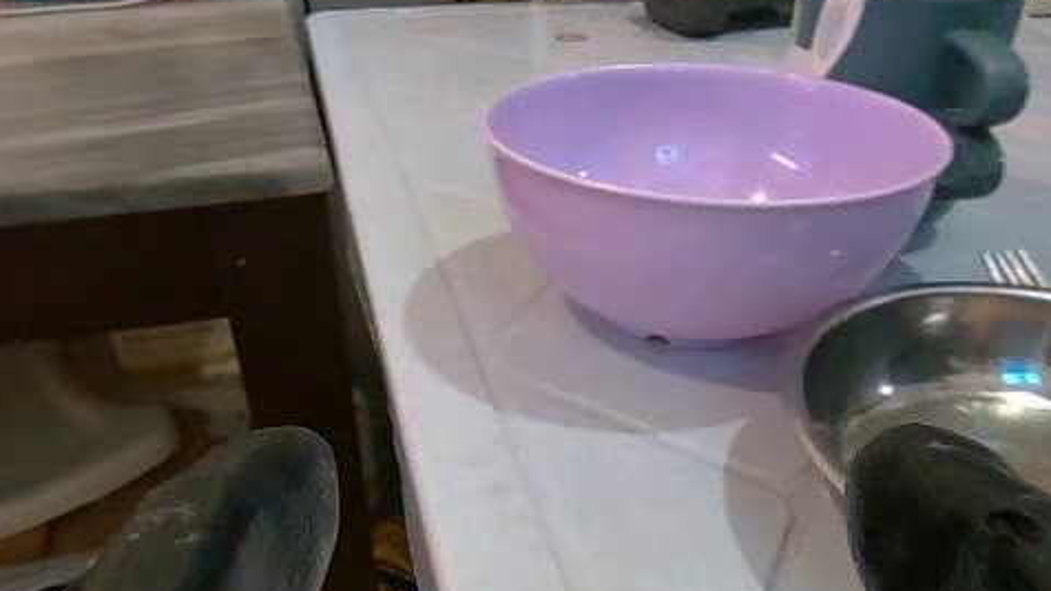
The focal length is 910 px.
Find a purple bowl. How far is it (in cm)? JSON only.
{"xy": [644, 218], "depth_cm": 23.1}
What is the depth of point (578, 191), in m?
0.234
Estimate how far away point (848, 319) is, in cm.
23.9
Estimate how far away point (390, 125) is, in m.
0.469
